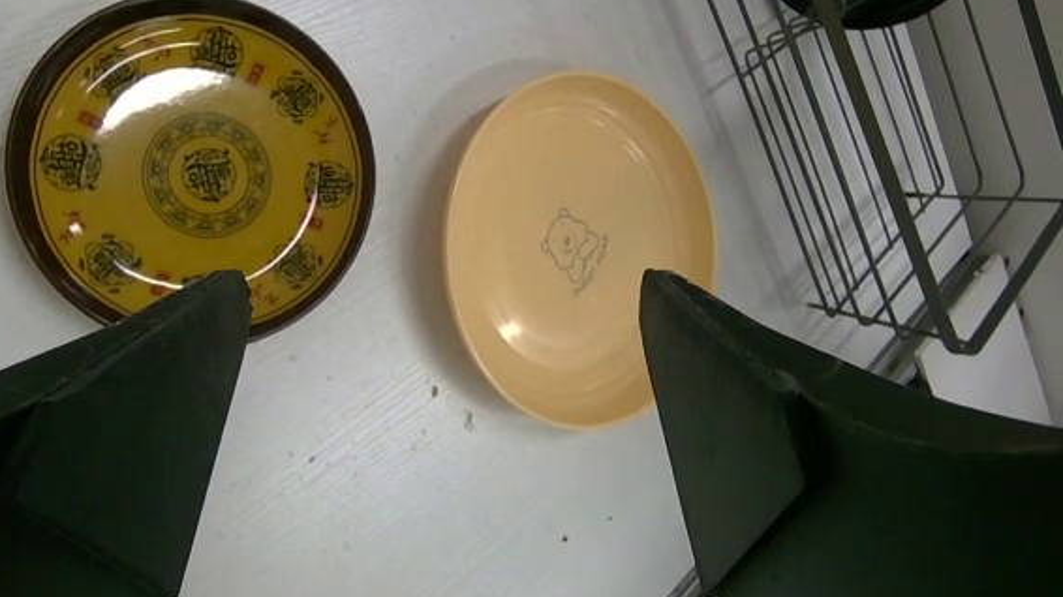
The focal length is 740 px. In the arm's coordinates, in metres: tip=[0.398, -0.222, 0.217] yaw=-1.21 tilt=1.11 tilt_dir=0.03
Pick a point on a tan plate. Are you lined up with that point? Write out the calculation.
Tan plate: pixel (581, 194)
Going straight down, the gripper lands at: (207, 292)
Error right in the picture ≈ 0.210 m
Error up in the picture ≈ 0.055 m
Picture right, in the arm's axes = (cos(yaw), sin(yaw)) = (cos(-1.21), sin(-1.21)) = (0.353, -0.936)
Picture up, in the arm's axes = (-sin(yaw), cos(yaw)) = (0.936, 0.353)
Move = error right * picture right + error up * picture up = 0.210 * (0.353, -0.936) + 0.055 * (0.936, 0.353) = (0.126, -0.177) m
Goal = tip + move = (0.398, -0.222) + (0.126, -0.177) = (0.524, -0.399) m
Length of the move = sqrt(0.126^2 + (-0.177)^2) = 0.217 m
Lined up (within 0.02 m)? 0.217 >= 0.02, so no
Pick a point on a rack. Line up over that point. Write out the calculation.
Rack: pixel (861, 119)
Going straight down, the gripper lands at: (207, 292)
Error right in the picture ≈ 0.342 m
Error up in the picture ≈ 0.097 m
Picture right, in the arm's axes = (cos(yaw), sin(yaw)) = (cos(-1.21), sin(-1.21)) = (0.353, -0.936)
Picture up, in the arm's axes = (-sin(yaw), cos(yaw)) = (0.936, 0.353)
Move = error right * picture right + error up * picture up = 0.342 * (0.353, -0.936) + 0.097 * (0.936, 0.353) = (0.212, -0.286) m
Goal = tip + move = (0.398, -0.222) + (0.212, -0.286) = (0.610, -0.508) m
Length of the move = sqrt(0.212^2 + (-0.286)^2) = 0.356 m
Lined up before moving (within 0.02 m)? 0.356 >= 0.02, so no
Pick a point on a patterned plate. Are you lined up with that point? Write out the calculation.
Patterned plate: pixel (188, 137)
Going straight down, the gripper lands at: (207, 292)
Error right in the picture ≈ -0.011 m
Error up in the picture ≈ 0.066 m
Picture right, in the arm's axes = (cos(yaw), sin(yaw)) = (cos(-1.21), sin(-1.21)) = (0.353, -0.936)
Picture up, in the arm's axes = (-sin(yaw), cos(yaw)) = (0.936, 0.353)
Move = error right * picture right + error up * picture up = -0.011 * (0.353, -0.936) + 0.066 * (0.936, 0.353) = (0.058, 0.034) m
Goal = tip + move = (0.398, -0.222) + (0.058, 0.034) = (0.456, -0.188) m
Length of the move = sqrt(0.058^2 + 0.034^2) = 0.067 m
Lined up (within 0.02 m)? 0.067 >= 0.02, so no
